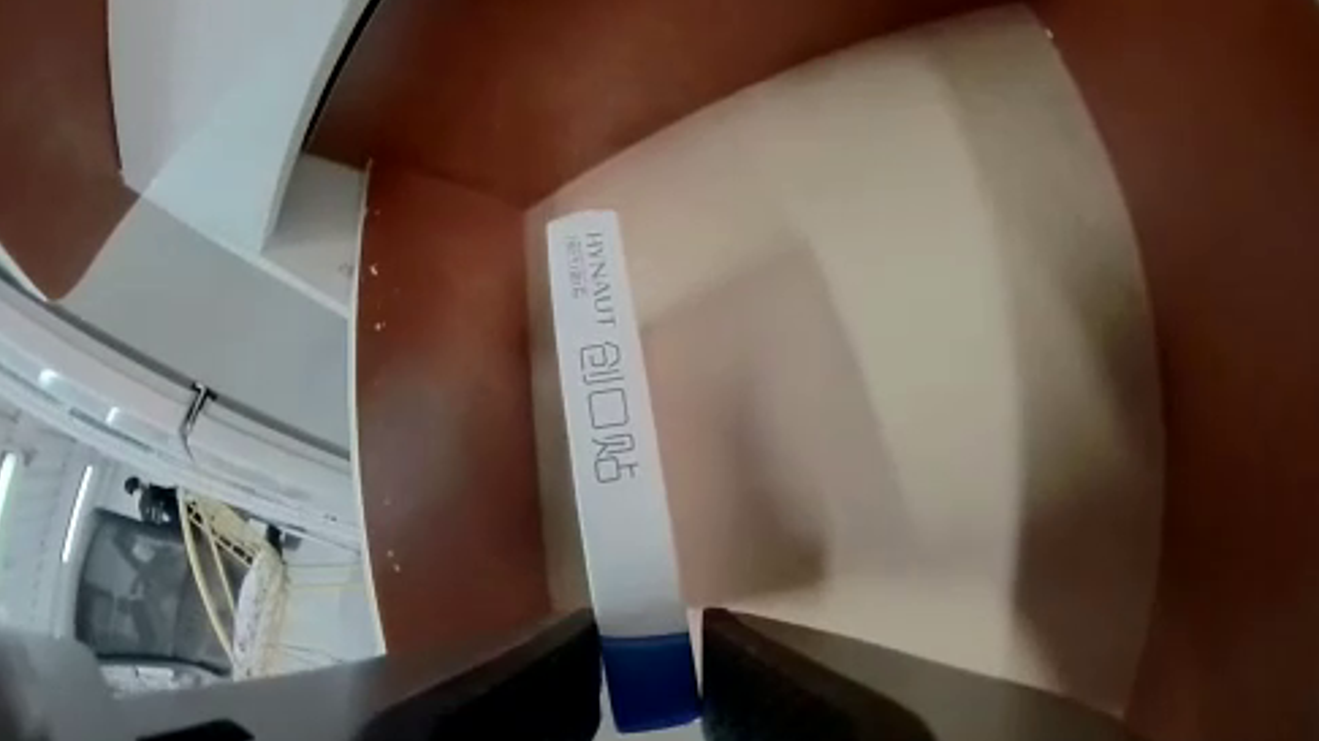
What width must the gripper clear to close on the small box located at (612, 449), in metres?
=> 0.021 metres.
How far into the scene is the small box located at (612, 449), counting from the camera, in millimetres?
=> 98 millimetres.
